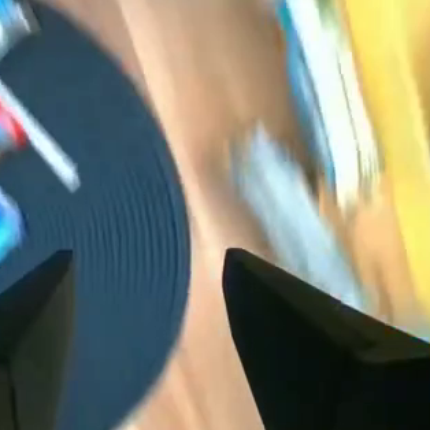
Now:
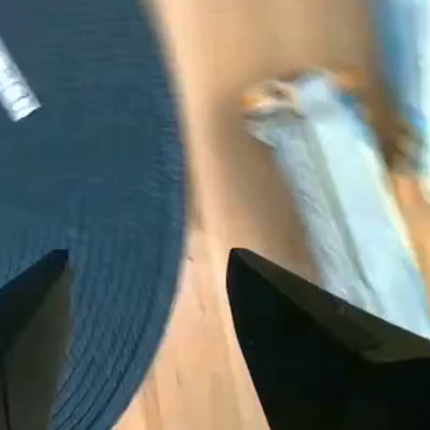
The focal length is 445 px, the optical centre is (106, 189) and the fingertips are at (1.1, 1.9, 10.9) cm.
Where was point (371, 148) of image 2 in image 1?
[299, 179]
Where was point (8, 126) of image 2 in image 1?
[66, 194]
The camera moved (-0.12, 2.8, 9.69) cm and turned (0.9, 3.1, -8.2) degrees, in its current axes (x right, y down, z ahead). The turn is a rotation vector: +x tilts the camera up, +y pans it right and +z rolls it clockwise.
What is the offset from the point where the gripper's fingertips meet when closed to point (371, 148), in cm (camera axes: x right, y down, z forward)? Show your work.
Same point in image 1: (299, 179)
Lens distortion: small
Without the rotation = (299, 179) rotated by (-0.9, -3.1, 8.2) degrees = (270, 211)
Disparity in x = 270 - 371 = -101 px
Pixels from centre = 270 - 106 = 164 px
Depth = (focal length × move right - pixels from centre × move ahead) / disparity = (445 × (-0.12) - 164 × 9.69) / (-101) = (-53.4 - 1589.16) / (-101) = -1642.56 / (-101) = 16.3 cm
Right of the camera = (x - centre x) × depth / focal length = (371 - 106) × 16.3 / 445 = 9.7 cm
Down from the camera = (y - centre y) × depth / focal length = (148 - 189) × 16.3 / 445 = -1.5 cm
Offset = (right, down, depth) - fingertips = (9.7, -1.5, 16.3) - (1.1, 1.9, 10.9) = (8.6, -3.4, 5.4) cm
If I closed now, would that point be between the fingertips? no
